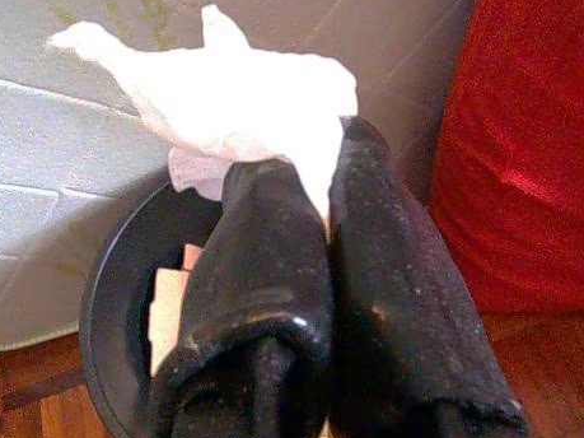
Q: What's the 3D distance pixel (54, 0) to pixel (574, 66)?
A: roughly 32.0 centimeters
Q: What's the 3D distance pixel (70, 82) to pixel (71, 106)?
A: roughly 2.3 centimeters
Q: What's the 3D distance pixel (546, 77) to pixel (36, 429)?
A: roughly 71.4 centimeters
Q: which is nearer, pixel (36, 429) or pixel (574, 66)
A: pixel (574, 66)
